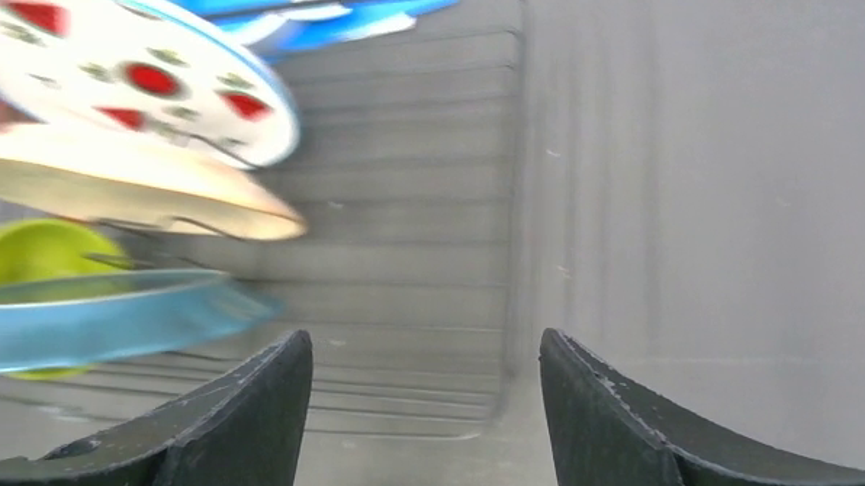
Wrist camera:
Before grasping the dish rack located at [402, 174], should you move the gripper right? Reply YES or NO.
Answer: NO
Tell me the sideways distance I'd have to cover to line up with the lime-green bowl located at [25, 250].
Answer: Left 28.8cm
What forward distance along the approach axis separates the fingertips from the dish rack?
Answer: 24.8cm
how far forward along the approach axis is the lime-green bowl relative to the finger tips
Answer: 18.2cm
